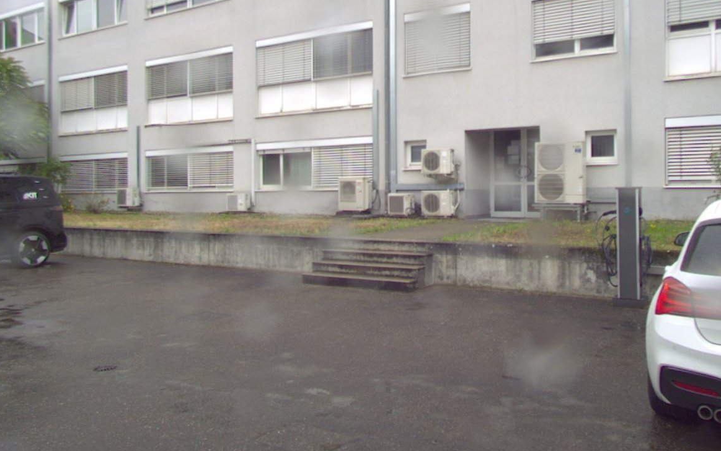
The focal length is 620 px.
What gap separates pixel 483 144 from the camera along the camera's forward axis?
1601 centimetres

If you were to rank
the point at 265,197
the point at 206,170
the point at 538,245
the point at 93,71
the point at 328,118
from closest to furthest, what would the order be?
the point at 538,245, the point at 328,118, the point at 265,197, the point at 206,170, the point at 93,71

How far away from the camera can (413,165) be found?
16.1 m

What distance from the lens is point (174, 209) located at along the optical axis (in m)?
21.1

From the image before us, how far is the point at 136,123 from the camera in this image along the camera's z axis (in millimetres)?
22100

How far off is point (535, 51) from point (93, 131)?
17148 mm

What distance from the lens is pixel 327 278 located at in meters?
9.82

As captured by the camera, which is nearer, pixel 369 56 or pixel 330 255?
pixel 330 255

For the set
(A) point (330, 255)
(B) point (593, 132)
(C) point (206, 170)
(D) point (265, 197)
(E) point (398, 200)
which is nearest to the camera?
(A) point (330, 255)

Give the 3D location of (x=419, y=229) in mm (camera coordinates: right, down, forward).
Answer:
(1186, 77, 12326)

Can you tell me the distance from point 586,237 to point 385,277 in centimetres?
322

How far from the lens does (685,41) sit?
12428 mm

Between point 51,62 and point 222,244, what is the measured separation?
1720cm

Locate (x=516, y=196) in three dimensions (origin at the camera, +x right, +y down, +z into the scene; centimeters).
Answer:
(468, -84, 1837)

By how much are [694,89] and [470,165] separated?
17.2ft

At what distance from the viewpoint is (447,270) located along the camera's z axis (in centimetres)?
951

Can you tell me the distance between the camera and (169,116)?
2139 cm

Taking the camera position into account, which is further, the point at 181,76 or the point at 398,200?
the point at 181,76

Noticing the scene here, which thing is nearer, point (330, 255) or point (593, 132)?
point (330, 255)

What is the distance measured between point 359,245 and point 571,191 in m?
5.47

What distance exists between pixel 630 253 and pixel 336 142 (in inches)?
426

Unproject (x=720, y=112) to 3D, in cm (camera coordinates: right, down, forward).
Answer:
(721, -219, 1202)

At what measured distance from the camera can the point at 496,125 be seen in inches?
575
